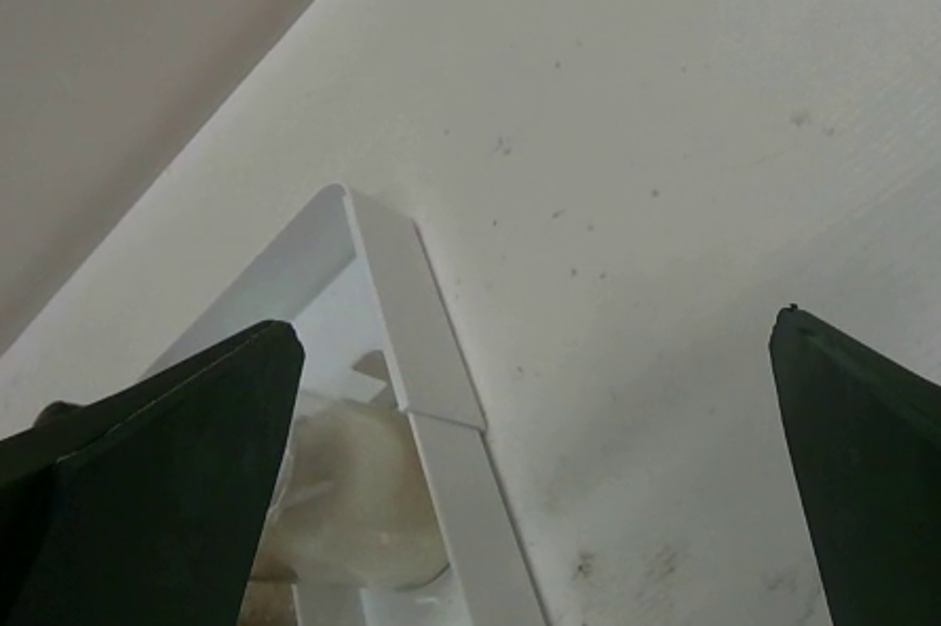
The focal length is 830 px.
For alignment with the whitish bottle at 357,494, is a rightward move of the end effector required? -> no
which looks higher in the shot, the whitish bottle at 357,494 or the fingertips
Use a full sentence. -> The fingertips are higher in the shot.
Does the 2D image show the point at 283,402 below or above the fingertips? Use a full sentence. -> In the 2D image, the point at 283,402 is below the fingertips.
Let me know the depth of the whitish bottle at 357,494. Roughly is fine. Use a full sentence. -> The camera is separated from the whitish bottle at 357,494 by 268 millimeters.
